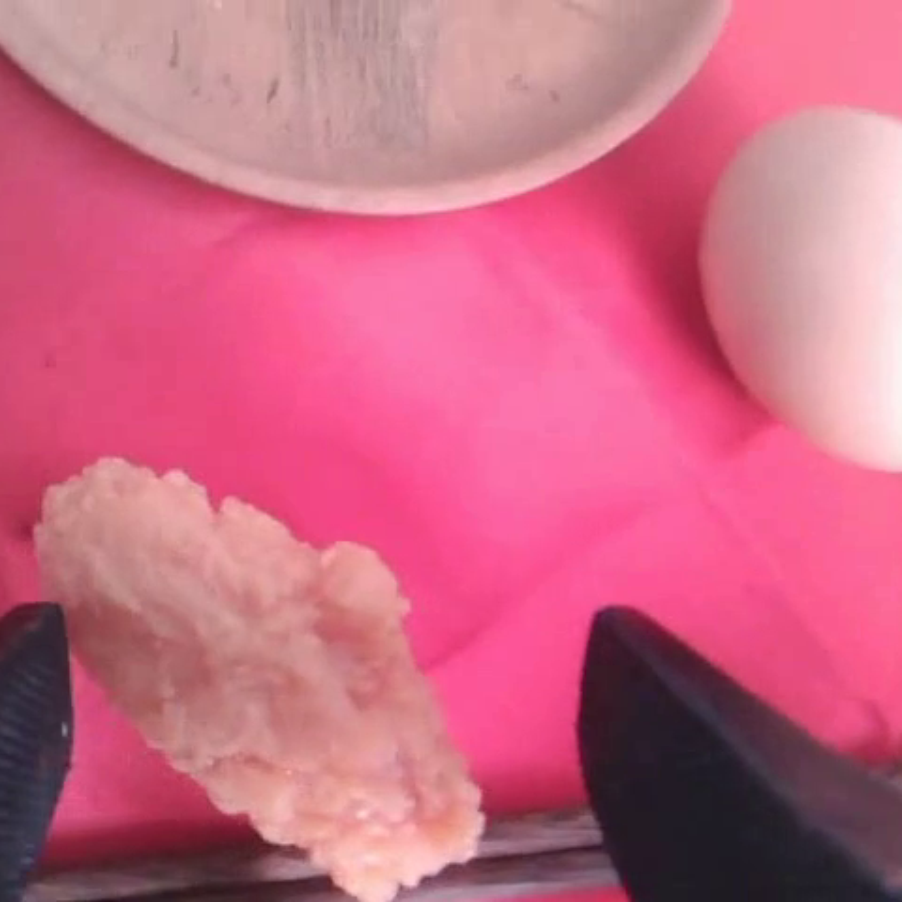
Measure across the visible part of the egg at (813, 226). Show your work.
True span ≈ 5.1 cm
Edges: (813, 109), (813, 440)
Span in the image = 440 − 109 = 331 px
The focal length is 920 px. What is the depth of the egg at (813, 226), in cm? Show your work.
Distance = focal length × true span / span in the image = 920 × 5.1 / 331 = 14.2 cm
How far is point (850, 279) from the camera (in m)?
0.132
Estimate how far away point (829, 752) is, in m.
0.084
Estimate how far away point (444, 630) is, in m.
0.144
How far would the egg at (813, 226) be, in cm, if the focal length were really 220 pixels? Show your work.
Distance = focal length × true span / span in the image = 220 × 5.1 / 331 = 3.4 cm
